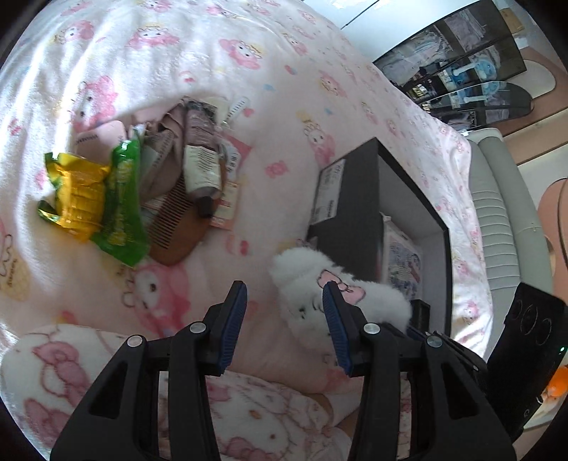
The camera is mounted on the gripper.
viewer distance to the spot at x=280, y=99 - 302 millimetres
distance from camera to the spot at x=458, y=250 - 546 millimetres
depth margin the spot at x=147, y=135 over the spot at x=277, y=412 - 25 millimetres
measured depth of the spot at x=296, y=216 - 270 millimetres
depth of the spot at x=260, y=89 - 283 millimetres
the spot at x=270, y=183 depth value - 256 millimetres
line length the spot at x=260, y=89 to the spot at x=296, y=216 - 206 millimetres
